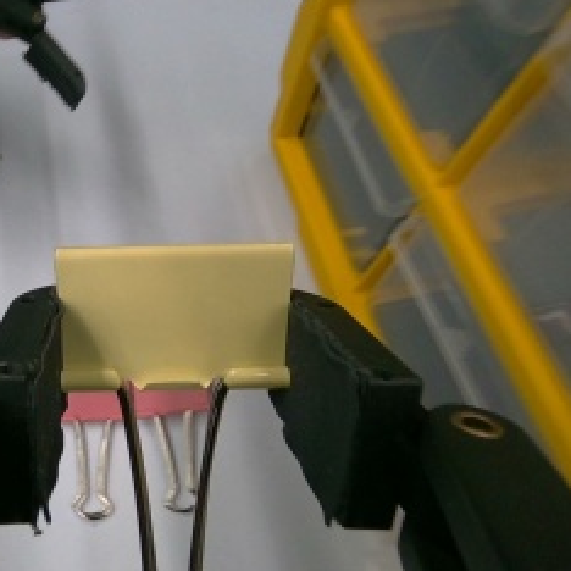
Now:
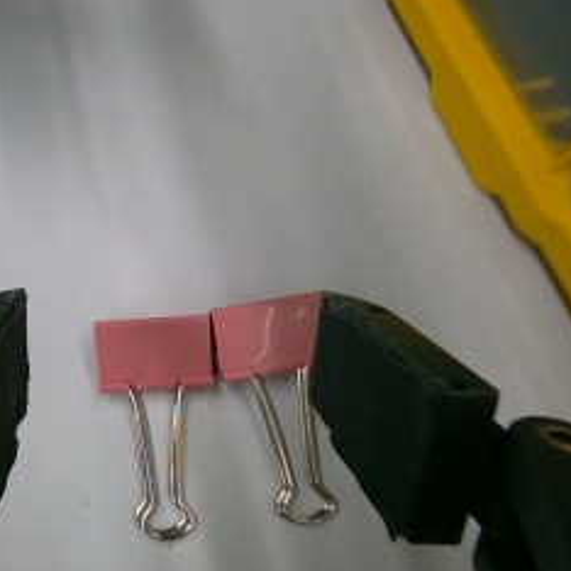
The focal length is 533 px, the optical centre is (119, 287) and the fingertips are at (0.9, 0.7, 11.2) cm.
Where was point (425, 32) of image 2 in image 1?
[293, 189]
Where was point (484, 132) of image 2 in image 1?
[321, 260]
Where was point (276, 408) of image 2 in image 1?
[172, 438]
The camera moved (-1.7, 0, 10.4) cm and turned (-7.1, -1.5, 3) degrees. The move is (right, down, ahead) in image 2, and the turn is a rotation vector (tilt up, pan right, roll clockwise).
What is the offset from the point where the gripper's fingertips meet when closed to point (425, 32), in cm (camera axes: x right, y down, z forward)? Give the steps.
In image 1: (293, 189)
Lens distortion: small
Corrected for the turn = (293, 189) rotated by (7.1, 1.5, -3) degrees = (307, 108)
Disparity in x = 307 - 425 = -118 px
Pixels from centre = 307 - 119 = 188 px
Depth = (focal length * move right - pixels from centre * move ahead) / disparity = (533 * (-1.7) - 188 * 10.4) / (-118) = (-906.1 - 1955.2) / (-118) = -2861.3 / (-118) = 24.2 cm
Right of the camera ~ 14.0 cm
Down from the camera ~ -11.8 cm
From the fingertips = (right, down, depth) - fingertips = (14.0, -11.8, 24.2) - (0.9, 0.7, 11.2) = (13.1, -12.5, 13.0) cm
Between the fingers? no
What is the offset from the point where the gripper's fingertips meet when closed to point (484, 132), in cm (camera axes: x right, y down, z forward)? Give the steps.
In image 1: (321, 260)
Lens distortion: small
Corrected for the turn = (321, 260) rotated by (7.1, 1.5, -3) degrees = (337, 181)
Disparity in x = 337 - 484 = -147 px
Pixels from centre = 337 - 119 = 218 px
Depth = (focal length * move right - pixels from centre * move ahead) / disparity = (533 * (-1.7) - 218 * 10.4) / (-147) = (-906.1 - 2267.2) / (-147) = -3173.3 / (-147) = 21.6 cm
Right of the camera ~ 15.0 cm
Down from the camera ~ -6.3 cm
From the fingertips = (right, down, depth) - fingertips = (15.0, -6.3, 21.6) - (0.9, 0.7, 11.2) = (14.1, -7.0, 10.4) cm
Between the fingers? no
